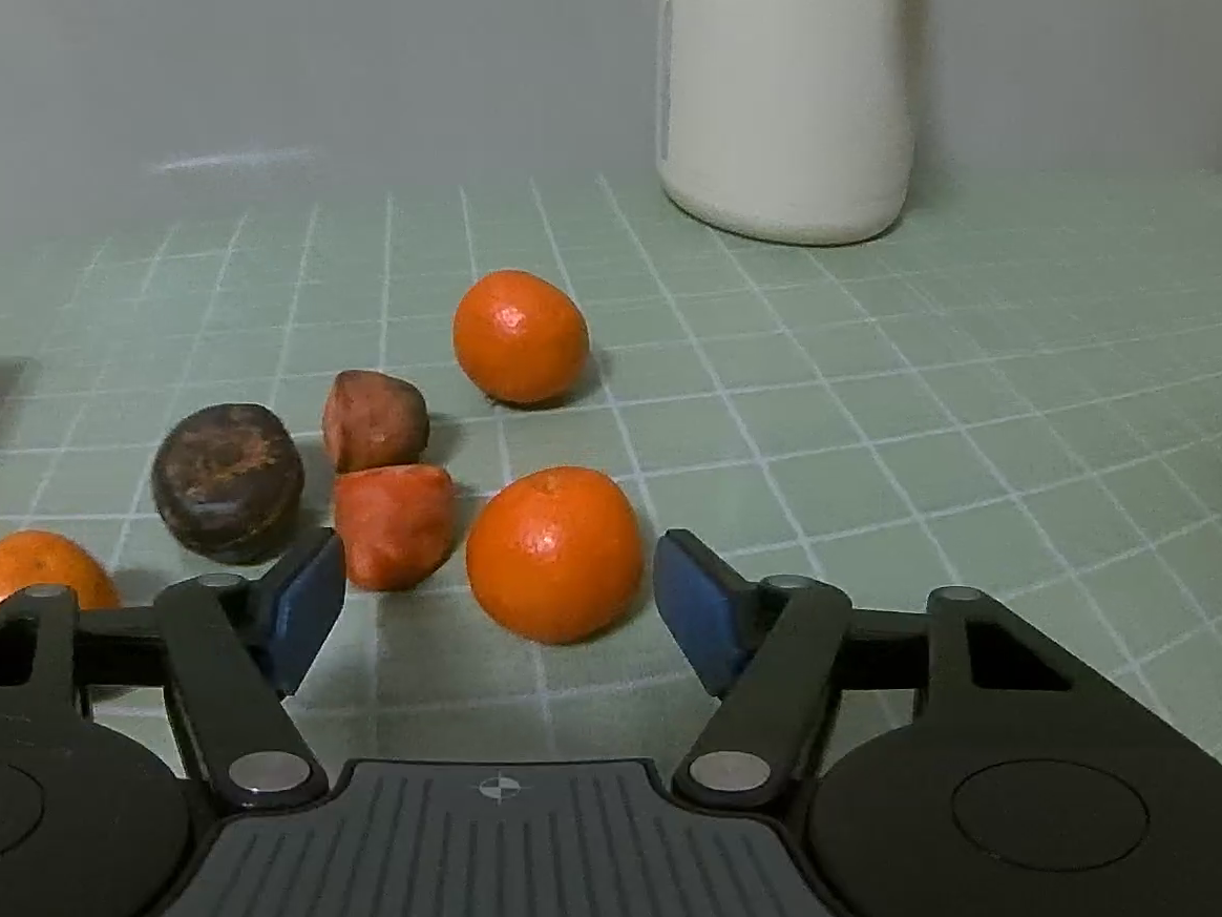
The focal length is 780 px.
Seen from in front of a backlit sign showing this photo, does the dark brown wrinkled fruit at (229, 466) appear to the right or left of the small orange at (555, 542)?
left

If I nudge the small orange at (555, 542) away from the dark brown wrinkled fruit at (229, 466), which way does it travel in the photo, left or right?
right

